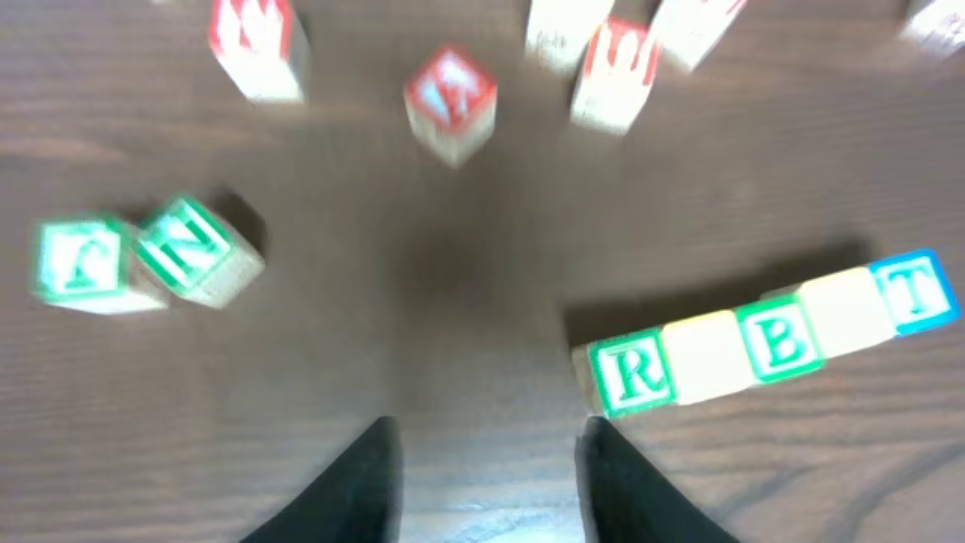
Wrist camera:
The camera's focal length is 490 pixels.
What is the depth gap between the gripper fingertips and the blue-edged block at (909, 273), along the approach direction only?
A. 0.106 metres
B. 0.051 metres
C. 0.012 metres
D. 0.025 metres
A.

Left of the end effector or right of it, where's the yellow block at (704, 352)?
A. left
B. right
B.

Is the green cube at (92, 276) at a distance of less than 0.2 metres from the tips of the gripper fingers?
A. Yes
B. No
A.

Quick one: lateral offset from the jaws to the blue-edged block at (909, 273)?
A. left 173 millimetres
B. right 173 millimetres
B.

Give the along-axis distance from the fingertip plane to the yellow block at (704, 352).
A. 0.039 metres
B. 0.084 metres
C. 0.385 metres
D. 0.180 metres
B.

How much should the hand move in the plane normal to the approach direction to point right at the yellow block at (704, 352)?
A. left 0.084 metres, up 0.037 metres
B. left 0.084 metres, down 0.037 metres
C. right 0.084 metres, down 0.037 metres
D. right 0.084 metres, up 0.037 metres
C.

